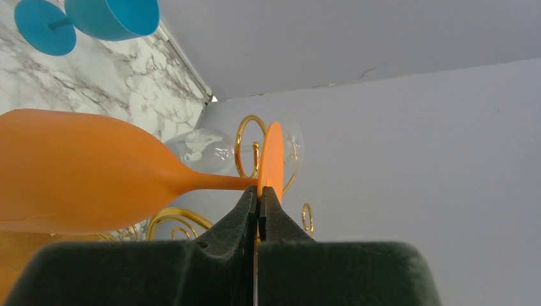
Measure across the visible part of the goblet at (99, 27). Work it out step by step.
Real size ~ 18.1 cm
Opposite edges: (18, 27), (157, 27)
Size in pixels = 157 - 18 = 139 px
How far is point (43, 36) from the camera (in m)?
0.38
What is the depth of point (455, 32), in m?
0.51
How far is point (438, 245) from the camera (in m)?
0.41
